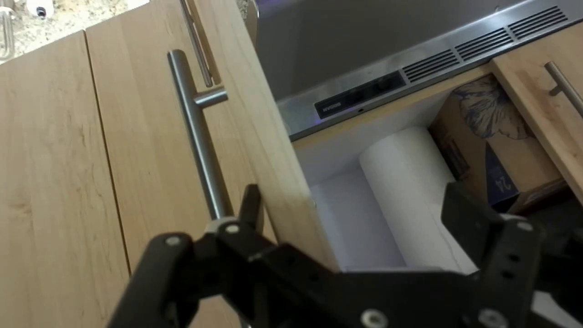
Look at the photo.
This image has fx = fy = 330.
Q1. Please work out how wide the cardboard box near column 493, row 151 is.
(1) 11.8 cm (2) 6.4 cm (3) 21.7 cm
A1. 3

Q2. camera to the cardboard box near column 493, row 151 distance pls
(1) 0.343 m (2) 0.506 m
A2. 2

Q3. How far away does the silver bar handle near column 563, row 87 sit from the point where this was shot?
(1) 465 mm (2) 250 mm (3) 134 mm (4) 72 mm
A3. 1

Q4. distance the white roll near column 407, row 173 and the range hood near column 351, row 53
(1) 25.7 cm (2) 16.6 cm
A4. 1

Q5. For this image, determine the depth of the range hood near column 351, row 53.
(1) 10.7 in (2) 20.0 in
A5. 2

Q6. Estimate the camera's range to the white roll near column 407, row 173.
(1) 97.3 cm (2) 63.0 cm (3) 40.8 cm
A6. 2

